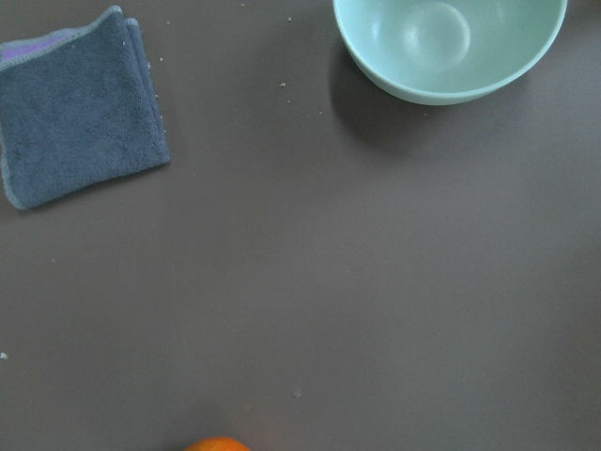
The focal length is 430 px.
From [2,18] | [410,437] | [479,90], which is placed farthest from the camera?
[2,18]

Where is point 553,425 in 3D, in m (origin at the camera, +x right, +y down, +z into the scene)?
(0.159, 0.127, 0.273)

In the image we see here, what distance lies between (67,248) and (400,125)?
260 mm

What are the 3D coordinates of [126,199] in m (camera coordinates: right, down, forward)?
(-0.130, -0.018, 0.323)

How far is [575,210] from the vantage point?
0.286 metres

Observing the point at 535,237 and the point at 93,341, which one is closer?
the point at 535,237

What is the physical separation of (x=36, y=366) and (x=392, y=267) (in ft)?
0.878

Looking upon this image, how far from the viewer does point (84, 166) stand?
31.3 centimetres

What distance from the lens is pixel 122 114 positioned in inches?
12.54

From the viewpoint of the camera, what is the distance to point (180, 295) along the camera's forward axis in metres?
0.310

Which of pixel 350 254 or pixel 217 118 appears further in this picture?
pixel 217 118

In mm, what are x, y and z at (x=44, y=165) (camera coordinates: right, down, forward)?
(-189, -43, 318)

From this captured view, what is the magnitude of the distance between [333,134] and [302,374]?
0.168m

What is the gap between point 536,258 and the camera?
0.937 feet

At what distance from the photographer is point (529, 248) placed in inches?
11.29

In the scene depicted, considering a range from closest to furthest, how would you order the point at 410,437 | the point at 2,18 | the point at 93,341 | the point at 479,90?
1. the point at 479,90
2. the point at 410,437
3. the point at 93,341
4. the point at 2,18

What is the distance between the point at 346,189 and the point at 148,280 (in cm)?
15.7

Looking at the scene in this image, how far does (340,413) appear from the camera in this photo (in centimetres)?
28.9

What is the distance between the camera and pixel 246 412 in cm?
29.6

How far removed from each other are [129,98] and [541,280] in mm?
313

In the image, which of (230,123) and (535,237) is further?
(230,123)

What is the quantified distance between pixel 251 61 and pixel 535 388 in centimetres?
29.7

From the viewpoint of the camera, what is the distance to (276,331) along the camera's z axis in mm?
300
